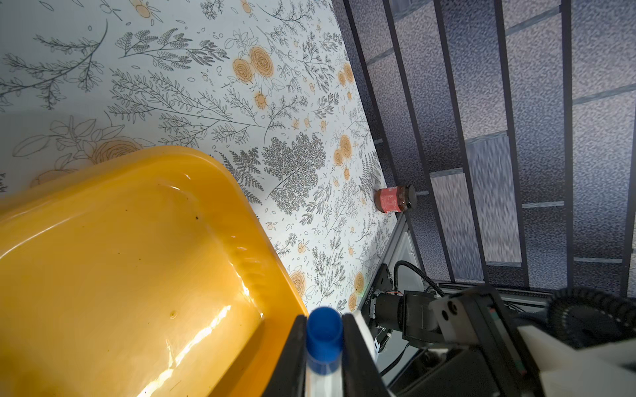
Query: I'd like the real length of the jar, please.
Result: roughly 92 mm
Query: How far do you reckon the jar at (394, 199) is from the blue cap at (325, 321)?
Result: roughly 456 mm
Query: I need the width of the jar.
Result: roughly 53 mm
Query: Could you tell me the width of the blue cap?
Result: roughly 13 mm
